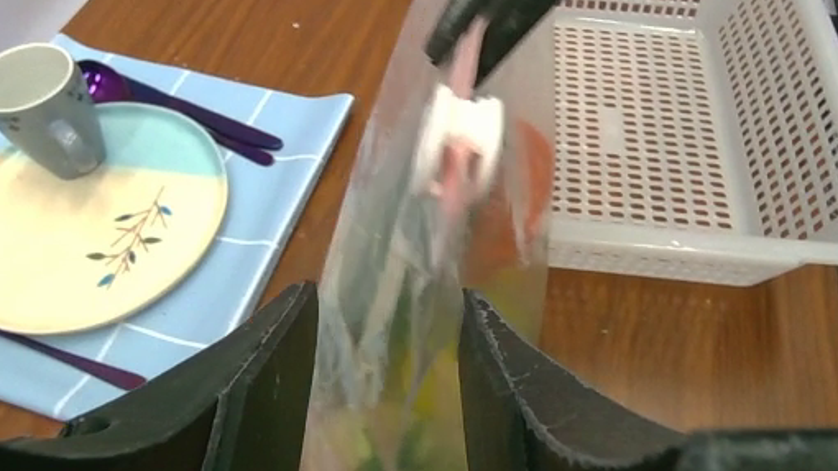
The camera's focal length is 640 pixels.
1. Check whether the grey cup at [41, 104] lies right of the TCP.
No.
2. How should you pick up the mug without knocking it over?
Grip it gently by its sides or handle, then lift straight up.
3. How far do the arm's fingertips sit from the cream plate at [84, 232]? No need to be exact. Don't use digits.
Forty centimetres.
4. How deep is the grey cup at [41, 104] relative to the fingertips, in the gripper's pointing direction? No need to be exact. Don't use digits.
Twenty-five centimetres.
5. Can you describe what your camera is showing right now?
Dark gripper fingers are around a clear plastic bag with colourful contents above a wooden table, with a mug and plate on a blue placemat to the left and a white plastic basket to the right.
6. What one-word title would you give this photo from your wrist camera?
Tabletop
